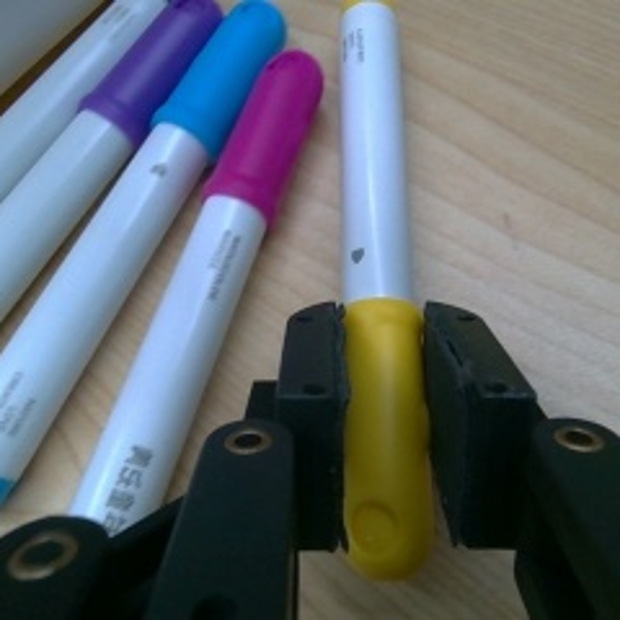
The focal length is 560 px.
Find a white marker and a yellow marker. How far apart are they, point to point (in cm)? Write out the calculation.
White marker: pixel (127, 474), depth: about 10.1 cm
Yellow marker: pixel (386, 468), depth: about 8.4 cm
Offset in the image plane: about 4.5 cm
Depth offset = 10.1 - 8.4 = 1.7 cm
Total distance = sqrt(offset in the image plane^2 + depth offset^2) = sqrt(4.5^2 + 1.7^2) = 4.8 cm
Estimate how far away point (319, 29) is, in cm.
15.7
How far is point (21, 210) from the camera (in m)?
0.122
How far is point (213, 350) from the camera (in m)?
0.111
